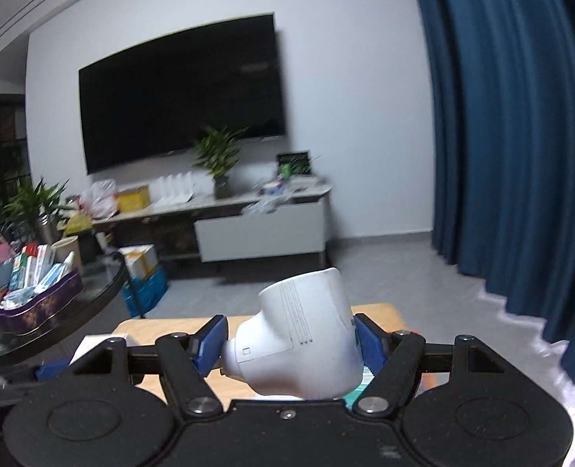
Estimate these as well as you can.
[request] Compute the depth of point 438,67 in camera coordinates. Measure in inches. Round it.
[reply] Point 438,67 sits about 52 in away.
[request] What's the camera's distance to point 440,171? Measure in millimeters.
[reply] Roughly 1530 mm from the viewpoint.
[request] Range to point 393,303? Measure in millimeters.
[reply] It's roughly 1236 mm from the lens.
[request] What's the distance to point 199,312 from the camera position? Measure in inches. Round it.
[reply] I'd estimate 53 in.
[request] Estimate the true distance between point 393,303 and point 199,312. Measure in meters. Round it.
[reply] About 0.92 m apart.
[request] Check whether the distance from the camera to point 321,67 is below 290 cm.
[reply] Yes
